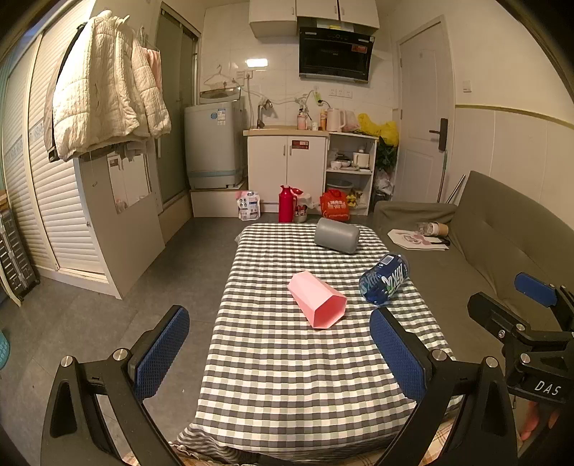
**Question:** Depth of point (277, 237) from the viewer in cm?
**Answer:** The depth is 60.9 cm.

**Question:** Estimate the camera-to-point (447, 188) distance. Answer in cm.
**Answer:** It's roughly 119.7 cm from the lens.

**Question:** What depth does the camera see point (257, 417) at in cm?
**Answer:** Maybe 20.7 cm.

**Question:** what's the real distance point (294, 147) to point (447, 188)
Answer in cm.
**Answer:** Close to 132.2 cm.

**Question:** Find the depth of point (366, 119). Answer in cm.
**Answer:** The camera is 188.4 cm from point (366, 119).

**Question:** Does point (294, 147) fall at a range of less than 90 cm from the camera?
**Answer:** no

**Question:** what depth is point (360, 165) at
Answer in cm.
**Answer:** Approximately 200.1 cm.

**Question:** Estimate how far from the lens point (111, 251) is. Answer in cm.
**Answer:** Somewhere near 95.2 cm.

